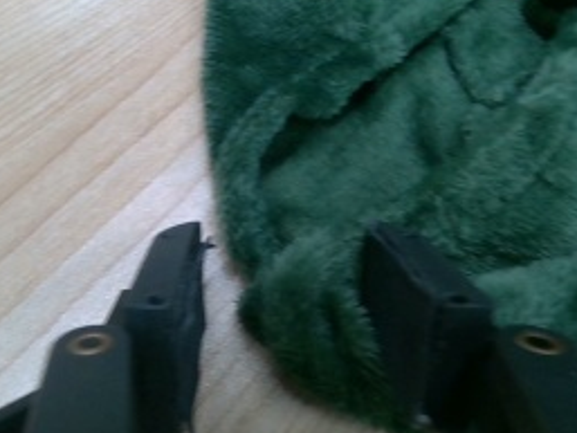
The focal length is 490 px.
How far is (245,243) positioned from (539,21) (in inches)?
4.33

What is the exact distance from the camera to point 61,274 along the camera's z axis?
106 mm

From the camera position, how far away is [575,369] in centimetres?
6.5

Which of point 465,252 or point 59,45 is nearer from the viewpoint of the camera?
point 465,252

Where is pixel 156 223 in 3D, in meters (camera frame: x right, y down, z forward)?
(-0.032, 0.002, 0.115)

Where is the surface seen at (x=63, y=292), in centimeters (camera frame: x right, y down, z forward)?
(-5.1, 1.7, 10.5)

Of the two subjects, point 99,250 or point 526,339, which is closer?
point 526,339

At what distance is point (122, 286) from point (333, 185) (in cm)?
5.2

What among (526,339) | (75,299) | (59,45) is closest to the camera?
(526,339)

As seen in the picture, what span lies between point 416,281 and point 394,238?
0.045 feet

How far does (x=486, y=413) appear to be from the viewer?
7.1 centimetres

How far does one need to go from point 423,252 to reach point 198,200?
5.7 cm

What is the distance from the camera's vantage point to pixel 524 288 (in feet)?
0.33

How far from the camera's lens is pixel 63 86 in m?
0.12

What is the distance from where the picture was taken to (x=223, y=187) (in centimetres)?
10.0

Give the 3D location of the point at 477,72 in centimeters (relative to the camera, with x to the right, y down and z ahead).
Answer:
(4.7, -3.6, 12.8)

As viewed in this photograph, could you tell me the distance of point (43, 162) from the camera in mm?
115

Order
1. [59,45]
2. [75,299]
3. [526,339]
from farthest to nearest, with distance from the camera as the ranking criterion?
[59,45] > [75,299] > [526,339]

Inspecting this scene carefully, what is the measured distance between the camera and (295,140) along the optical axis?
11.1cm

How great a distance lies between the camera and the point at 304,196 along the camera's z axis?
10.3cm

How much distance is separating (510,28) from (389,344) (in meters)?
0.10

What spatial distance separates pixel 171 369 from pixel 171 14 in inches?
4.24

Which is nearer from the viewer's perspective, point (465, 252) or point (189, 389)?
point (189, 389)
